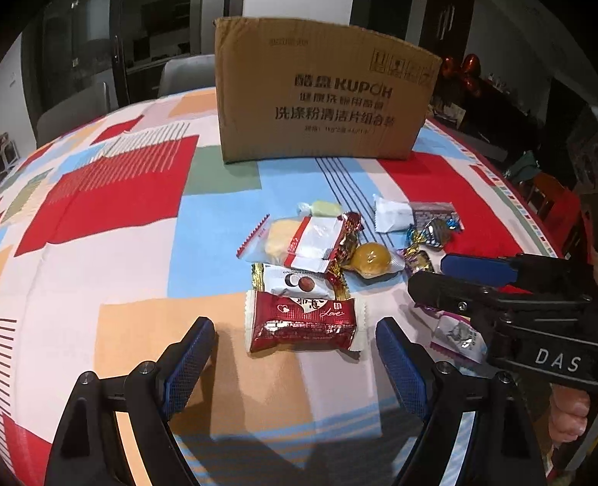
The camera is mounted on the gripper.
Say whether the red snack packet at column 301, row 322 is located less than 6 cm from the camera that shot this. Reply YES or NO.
NO
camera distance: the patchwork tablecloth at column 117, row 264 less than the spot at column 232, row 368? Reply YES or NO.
NO
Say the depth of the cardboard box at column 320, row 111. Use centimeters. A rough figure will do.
It's about 20 cm away.
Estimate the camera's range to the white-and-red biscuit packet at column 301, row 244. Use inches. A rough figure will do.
Maybe 6 in.
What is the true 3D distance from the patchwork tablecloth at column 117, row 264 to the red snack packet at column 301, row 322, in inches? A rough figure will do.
~6 in
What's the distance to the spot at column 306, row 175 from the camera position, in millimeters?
Roughly 225 mm from the viewpoint.
